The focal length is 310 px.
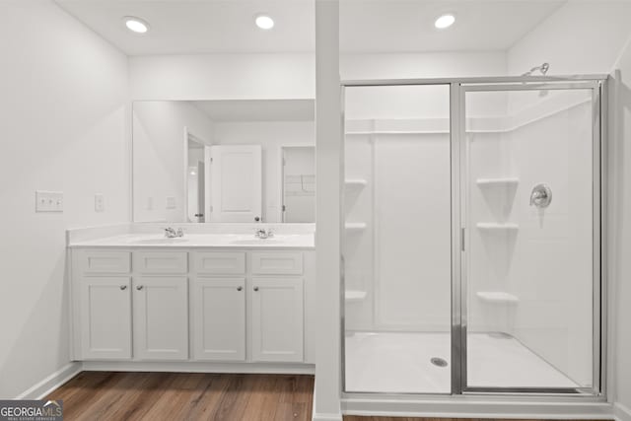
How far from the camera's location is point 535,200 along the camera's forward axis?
1.94 m

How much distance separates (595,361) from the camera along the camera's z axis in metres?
1.75

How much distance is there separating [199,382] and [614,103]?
2.93 meters

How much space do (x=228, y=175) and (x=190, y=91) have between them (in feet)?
2.57

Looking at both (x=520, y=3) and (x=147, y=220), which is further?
(x=147, y=220)

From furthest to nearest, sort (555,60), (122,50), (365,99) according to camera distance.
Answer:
(122,50), (555,60), (365,99)

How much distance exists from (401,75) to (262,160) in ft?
4.49

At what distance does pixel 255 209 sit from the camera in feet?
8.77

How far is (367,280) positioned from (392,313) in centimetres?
38

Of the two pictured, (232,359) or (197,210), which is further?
(197,210)

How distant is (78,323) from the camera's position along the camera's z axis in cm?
212

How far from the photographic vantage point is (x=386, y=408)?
175 centimetres

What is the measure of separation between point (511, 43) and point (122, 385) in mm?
3759

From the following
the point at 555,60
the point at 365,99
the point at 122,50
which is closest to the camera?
the point at 365,99

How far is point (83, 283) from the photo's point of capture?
213 cm

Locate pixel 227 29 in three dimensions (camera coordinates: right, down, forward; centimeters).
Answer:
(-65, -133, 230)

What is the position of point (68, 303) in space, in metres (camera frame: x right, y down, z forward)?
(-1.66, 0.62, 2.12)

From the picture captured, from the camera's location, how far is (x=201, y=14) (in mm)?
2135

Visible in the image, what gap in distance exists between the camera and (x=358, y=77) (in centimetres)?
266

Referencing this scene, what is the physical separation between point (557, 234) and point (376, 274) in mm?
1110

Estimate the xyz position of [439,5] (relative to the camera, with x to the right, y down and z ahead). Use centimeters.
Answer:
(81, -134, 205)

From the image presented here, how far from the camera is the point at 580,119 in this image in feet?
5.87

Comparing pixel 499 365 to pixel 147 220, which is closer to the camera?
pixel 499 365
